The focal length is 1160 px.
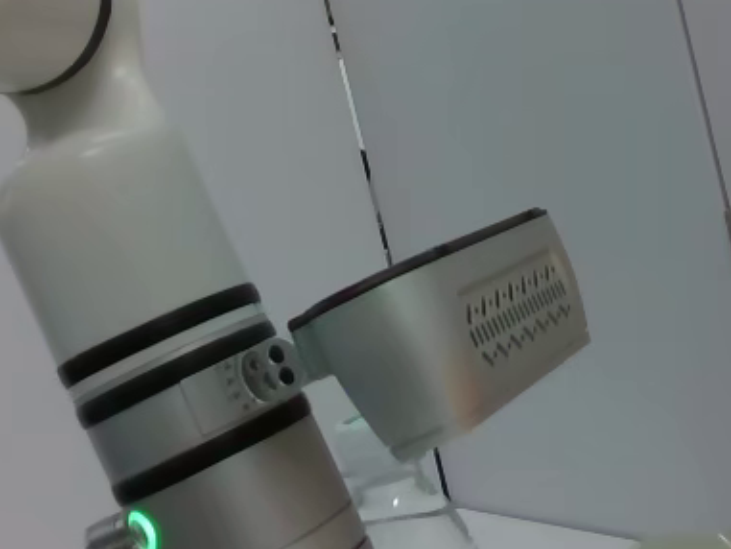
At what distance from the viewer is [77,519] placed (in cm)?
90.5

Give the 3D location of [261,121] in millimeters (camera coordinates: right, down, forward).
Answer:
(-86, -127, 968)

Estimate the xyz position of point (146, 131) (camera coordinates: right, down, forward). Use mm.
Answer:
(-64, -42, 349)

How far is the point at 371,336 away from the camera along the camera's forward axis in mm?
328

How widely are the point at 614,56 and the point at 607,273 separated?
146mm

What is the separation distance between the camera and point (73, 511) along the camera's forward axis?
2.967ft

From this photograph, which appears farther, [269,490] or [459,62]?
[459,62]

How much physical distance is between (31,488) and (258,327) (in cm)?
60.7

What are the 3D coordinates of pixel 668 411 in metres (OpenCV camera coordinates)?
(0.195, 0.088, 0.740)

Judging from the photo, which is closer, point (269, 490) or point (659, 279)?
point (269, 490)

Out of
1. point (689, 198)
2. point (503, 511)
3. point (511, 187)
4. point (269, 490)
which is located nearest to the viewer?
point (269, 490)

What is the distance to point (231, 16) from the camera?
3.151 ft

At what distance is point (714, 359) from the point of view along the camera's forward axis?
0.691 meters

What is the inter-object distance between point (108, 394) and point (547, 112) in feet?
1.644

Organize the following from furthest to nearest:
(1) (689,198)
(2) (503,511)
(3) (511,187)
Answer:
(2) (503,511), (3) (511,187), (1) (689,198)

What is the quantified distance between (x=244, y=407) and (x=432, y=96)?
0.590 metres

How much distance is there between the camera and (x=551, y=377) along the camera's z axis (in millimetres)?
843

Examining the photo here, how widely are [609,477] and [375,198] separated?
0.326 meters

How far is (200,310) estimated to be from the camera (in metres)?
0.336

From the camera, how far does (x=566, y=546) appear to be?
0.830 m

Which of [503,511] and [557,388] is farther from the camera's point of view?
[503,511]

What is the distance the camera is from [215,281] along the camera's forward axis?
13.52 inches

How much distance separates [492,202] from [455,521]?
0.431 m
